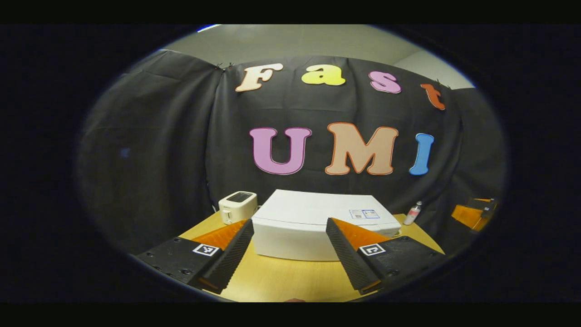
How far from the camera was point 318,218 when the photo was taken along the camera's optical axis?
36.0 centimetres

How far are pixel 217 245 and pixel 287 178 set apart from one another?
2.047 feet

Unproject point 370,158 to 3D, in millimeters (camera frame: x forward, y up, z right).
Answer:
(597, 42, 371)

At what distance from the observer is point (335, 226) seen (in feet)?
0.417

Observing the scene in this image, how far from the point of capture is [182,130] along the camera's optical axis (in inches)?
22.21

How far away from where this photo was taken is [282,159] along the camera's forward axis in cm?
69.0

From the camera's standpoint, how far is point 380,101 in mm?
568

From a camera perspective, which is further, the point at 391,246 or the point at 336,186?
the point at 336,186

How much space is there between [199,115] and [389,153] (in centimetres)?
101.0

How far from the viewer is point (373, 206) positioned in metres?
0.429

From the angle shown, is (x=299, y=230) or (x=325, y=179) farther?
(x=325, y=179)

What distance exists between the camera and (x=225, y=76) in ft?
2.293

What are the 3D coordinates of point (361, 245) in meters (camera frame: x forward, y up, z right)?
(0.082, -0.066, 0.052)

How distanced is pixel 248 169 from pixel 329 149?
1.388ft

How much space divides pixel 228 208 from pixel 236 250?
531 millimetres

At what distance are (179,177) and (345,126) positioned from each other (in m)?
0.872

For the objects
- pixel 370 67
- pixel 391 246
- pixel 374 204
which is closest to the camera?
pixel 391 246

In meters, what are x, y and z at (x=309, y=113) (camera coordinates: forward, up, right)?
(0.644, 0.283, 0.090)

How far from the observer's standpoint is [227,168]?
2.453 ft

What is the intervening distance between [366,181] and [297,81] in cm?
67.2

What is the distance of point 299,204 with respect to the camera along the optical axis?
45.1cm

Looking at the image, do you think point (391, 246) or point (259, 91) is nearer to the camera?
point (391, 246)

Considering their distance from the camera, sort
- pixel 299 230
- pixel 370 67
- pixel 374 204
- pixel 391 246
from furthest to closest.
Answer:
pixel 370 67 > pixel 374 204 > pixel 299 230 > pixel 391 246
